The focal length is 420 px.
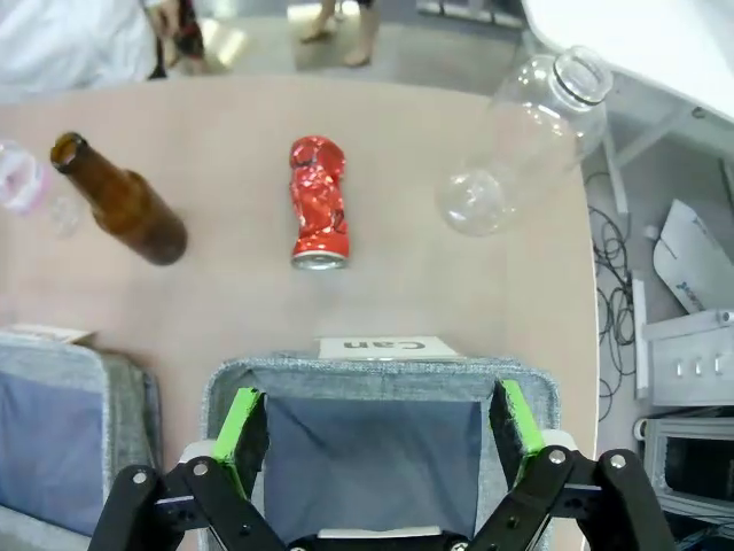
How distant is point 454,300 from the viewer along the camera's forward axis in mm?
406

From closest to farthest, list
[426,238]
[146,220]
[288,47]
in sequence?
[146,220], [426,238], [288,47]

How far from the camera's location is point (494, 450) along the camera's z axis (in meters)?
0.362

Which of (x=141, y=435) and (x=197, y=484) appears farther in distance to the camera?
(x=141, y=435)

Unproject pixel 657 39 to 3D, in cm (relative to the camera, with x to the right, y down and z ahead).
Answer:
(57.6, -48.4, 57.7)

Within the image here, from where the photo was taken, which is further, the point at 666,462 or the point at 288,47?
the point at 288,47

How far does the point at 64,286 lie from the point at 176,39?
616 millimetres

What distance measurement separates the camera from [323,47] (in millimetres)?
1441

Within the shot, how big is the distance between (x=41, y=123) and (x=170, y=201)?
0.830ft

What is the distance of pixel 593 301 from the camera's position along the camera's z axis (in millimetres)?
424

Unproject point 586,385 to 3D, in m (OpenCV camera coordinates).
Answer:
(0.239, 0.111, 0.402)

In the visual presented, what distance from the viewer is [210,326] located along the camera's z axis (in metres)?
0.375

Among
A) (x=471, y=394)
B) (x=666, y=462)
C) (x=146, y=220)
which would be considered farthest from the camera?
(x=666, y=462)

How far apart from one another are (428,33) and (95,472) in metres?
1.825

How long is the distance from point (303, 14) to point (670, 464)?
2188mm

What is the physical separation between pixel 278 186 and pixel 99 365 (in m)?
0.243

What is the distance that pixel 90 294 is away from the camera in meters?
0.366

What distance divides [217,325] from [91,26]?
0.568 m

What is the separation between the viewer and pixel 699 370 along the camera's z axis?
1033 mm

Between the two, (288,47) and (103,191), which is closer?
(103,191)

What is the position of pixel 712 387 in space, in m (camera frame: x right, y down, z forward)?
(1.099, 0.332, 0.967)

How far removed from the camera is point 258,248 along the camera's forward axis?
395mm

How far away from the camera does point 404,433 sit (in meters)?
0.365
